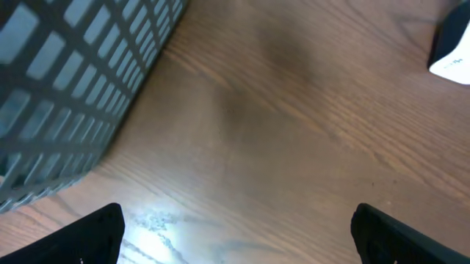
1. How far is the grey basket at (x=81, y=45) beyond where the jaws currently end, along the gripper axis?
9.0 cm or so.
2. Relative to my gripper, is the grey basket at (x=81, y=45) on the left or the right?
From what I can see, left.
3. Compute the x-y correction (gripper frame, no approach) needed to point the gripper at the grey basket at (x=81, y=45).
You'd move 9.9 cm to the left and 5.6 cm up.
